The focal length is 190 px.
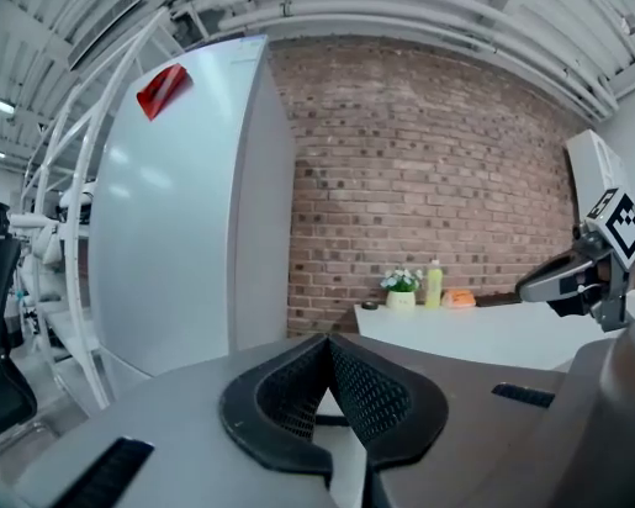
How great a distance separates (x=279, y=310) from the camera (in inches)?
27.65

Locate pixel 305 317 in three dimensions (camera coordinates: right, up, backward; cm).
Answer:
(-6.2, -31.8, -91.2)

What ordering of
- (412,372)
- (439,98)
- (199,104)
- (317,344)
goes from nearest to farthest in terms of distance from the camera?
(412,372), (317,344), (199,104), (439,98)

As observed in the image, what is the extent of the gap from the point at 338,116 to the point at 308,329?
1137 millimetres

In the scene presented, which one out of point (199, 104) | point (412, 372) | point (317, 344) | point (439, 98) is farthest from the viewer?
point (439, 98)

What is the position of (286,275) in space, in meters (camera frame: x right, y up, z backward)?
(-0.135, -0.095, -0.810)

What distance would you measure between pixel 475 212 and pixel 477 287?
405 millimetres

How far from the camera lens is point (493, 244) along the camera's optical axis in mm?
789

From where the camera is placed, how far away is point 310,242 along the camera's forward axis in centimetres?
89.6

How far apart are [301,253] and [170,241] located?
631mm

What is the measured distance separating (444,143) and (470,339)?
3.155 feet

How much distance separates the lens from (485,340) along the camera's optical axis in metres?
0.43

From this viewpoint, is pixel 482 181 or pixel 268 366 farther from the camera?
pixel 482 181

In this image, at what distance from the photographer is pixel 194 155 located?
29.7 cm

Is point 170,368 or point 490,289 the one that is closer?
point 170,368

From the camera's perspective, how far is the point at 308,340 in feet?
0.33

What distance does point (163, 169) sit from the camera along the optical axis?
30.2 cm

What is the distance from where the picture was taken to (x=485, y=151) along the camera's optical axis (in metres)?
0.76

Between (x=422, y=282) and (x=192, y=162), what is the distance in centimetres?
96.3

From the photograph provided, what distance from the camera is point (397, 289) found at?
77.1cm

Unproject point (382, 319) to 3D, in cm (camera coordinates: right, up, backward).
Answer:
(24.5, -25.2, -66.7)

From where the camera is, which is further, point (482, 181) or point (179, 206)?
point (482, 181)

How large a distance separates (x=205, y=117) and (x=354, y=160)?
0.73 meters
